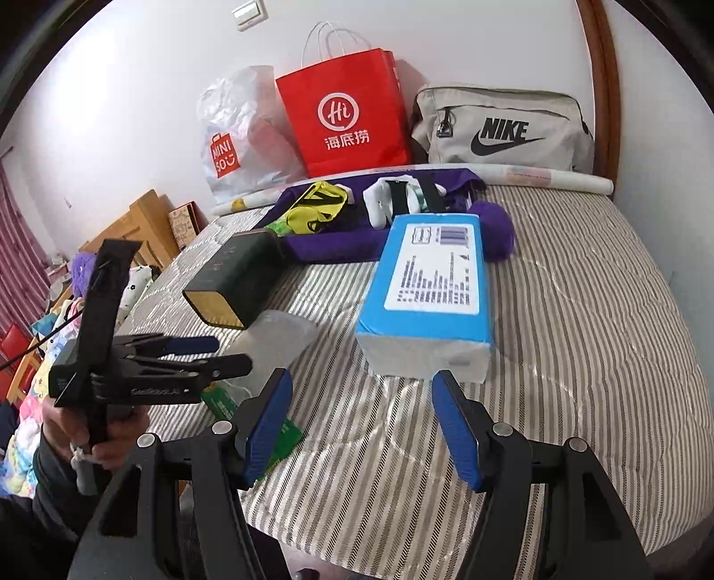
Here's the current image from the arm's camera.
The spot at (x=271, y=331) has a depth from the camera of 28.2 centimetres.
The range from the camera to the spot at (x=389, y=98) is 41.2 centimetres.
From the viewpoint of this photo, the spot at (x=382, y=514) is 14.2 centimetres away.
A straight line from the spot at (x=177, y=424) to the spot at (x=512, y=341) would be 33.4 centimetres long.
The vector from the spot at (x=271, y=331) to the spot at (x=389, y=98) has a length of 46.1 centimetres.
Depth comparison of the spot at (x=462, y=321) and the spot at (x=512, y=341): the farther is the spot at (x=512, y=341).
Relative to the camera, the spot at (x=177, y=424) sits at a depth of 21.7 centimetres.
